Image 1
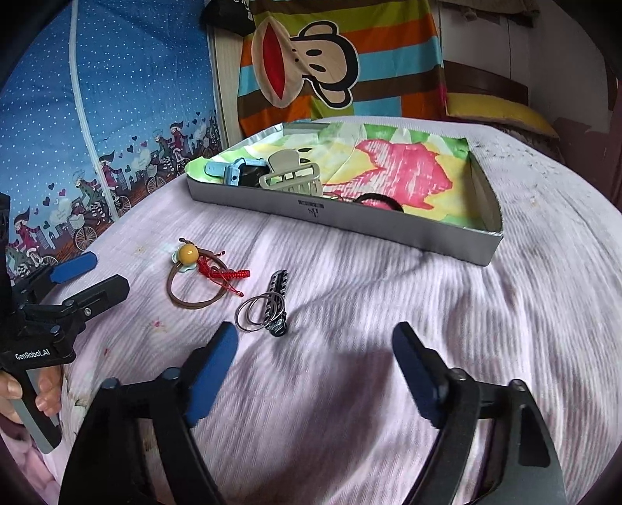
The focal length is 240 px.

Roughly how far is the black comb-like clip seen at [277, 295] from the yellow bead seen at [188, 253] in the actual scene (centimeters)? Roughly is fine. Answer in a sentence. It comes to 9 cm.
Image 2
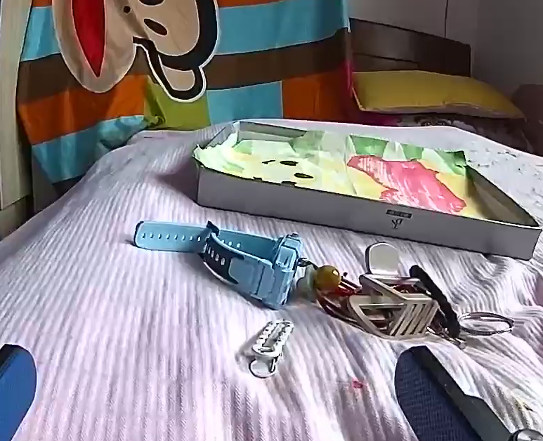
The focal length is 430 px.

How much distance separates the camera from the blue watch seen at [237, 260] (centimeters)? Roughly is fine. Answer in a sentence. It's roughly 26 cm from the lens.
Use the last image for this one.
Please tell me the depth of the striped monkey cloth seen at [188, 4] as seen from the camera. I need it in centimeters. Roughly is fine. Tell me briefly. Depth: 157 cm.
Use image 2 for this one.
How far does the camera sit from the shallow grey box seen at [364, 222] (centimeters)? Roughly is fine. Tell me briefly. 37 cm or so.
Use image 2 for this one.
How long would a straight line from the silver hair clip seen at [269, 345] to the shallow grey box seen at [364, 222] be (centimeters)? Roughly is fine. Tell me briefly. roughly 19 cm
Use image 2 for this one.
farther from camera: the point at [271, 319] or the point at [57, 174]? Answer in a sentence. The farther one is the point at [57, 174].
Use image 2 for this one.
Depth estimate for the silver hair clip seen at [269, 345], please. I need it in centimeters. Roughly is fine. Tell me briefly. Roughly 21 cm.
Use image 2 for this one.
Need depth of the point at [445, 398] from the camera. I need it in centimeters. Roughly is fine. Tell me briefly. About 9 cm.
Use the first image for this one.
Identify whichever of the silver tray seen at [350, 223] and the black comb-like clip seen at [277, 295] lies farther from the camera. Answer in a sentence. The silver tray is the farther one.
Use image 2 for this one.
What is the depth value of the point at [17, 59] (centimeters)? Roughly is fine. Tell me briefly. Roughly 125 cm.
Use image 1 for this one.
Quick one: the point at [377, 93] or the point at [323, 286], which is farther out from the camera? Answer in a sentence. I think the point at [377, 93].
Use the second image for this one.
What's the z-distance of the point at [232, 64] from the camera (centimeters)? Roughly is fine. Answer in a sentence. The depth is 163 cm.
